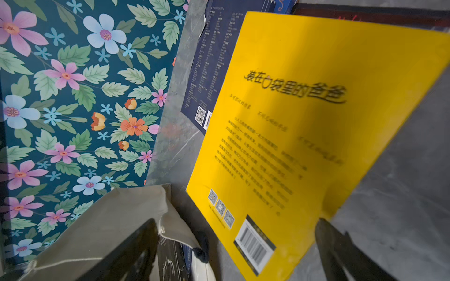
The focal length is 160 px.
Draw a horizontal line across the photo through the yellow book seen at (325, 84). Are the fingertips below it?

Yes.

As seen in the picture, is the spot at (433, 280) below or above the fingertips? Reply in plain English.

In the picture, the spot at (433, 280) is below the fingertips.

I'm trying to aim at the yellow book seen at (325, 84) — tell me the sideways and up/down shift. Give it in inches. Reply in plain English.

To line the gripper up with the yellow book, it should move 2.4 inches right and 2.8 inches up.

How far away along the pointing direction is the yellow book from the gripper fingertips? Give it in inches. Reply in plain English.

The approach-axis offset between the TCP and the yellow book is 1.8 inches.

